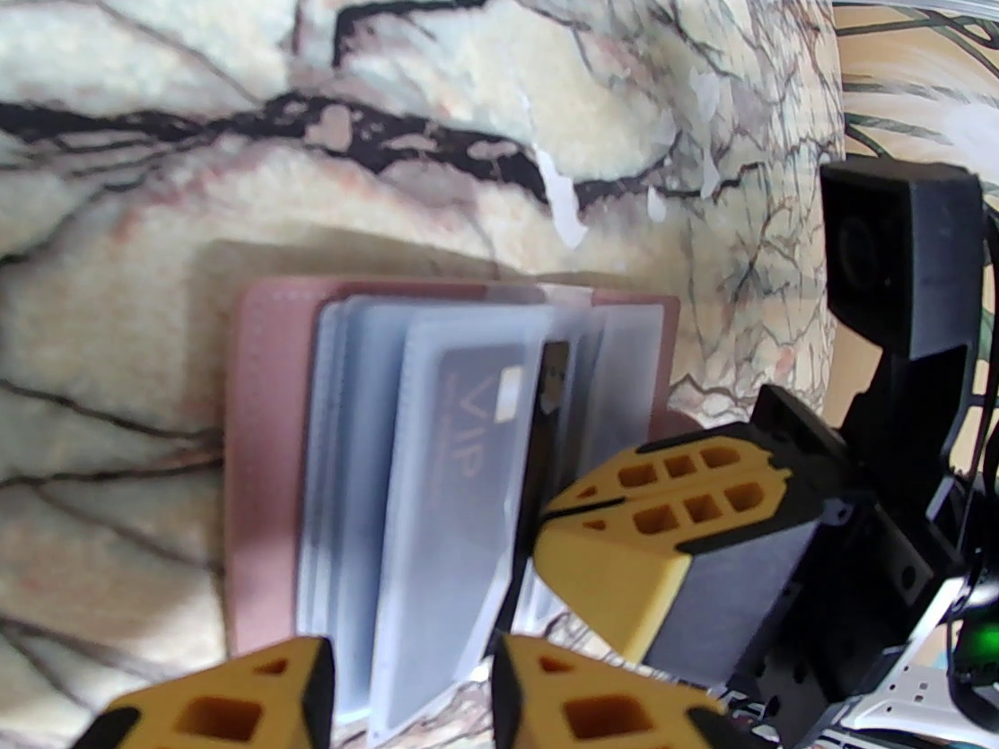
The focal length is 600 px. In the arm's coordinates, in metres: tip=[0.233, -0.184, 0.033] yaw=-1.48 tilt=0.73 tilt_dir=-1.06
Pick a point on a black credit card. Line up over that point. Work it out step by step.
Black credit card: pixel (468, 440)
Where the gripper would land: (324, 594)
Error right in the image ≈ 0.030 m
Error up in the image ≈ 0.025 m
Image right, in the arm's axes = (cos(yaw), sin(yaw)) = (cos(-1.48), sin(-1.48)) = (0.091, -0.996)
Image up, in the arm's axes = (-sin(yaw), cos(yaw)) = (0.996, 0.091)
Move = error right × image right + error up × image up = 0.030 × (0.091, -0.996) + 0.025 × (0.996, 0.091) = (0.028, -0.028) m
New position = tip + move = (0.233, -0.184) + (0.028, -0.028) = (0.261, -0.212) m
Length of the move = √(0.028² + (-0.028)²) = 0.040 m
Lined up before the move (within 0.02 m)? 0.040 ≥ 0.02, so no
